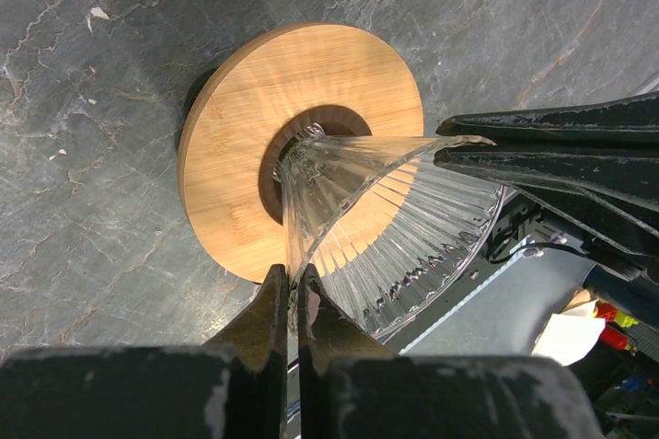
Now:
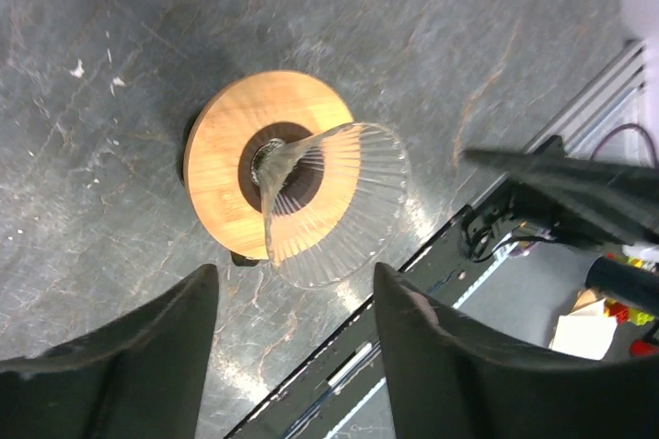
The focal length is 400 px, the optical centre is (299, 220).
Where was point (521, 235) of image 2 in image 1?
[544, 239]
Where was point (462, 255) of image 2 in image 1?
[480, 254]
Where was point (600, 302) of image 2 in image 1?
[593, 302]
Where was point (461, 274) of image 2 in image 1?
[474, 274]
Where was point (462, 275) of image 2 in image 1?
[475, 275]
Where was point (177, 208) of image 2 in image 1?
[170, 191]
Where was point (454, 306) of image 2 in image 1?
[458, 304]
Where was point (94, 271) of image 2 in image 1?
[56, 265]
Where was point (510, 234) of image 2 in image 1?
[532, 235]
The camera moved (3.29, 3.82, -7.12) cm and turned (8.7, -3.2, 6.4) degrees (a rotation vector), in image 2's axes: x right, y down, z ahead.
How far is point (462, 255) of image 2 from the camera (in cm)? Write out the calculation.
Same point in image 1: (480, 254)
Lens distortion: small
Corrected for the turn = (480, 254) rotated by (-8.7, 3.2, -6.4) degrees = (518, 295)
Shift in x = 518 - 462 = 56 px
Pixels from centre = 518 - 299 = 219 px
Depth = (focal length * move right - pixels from centre * move ahead) / shift = (400 * 3.29 - 219 * (-7.12)) / 56 = (1316 - (-1559.28)) / 56 = 2875.28 / 56 = 51.3 cm
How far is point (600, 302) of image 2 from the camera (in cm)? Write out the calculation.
Same point in image 1: (593, 302)
Lens distortion: small
Corrected for the turn = (593, 302) rotated by (-8.7, 3.2, -6.4) degrees = (653, 335)
Shift in x = 653 - 600 = 53 px
Pixels from centre = 653 - 299 = 354 px
Depth = (focal length * move right - pixels from centre * move ahead) / shift = (400 * 3.29 - 354 * (-7.12)) / 53 = (1316 - (-2520.48)) / 53 = 3836.48 / 53 = 72.4 cm
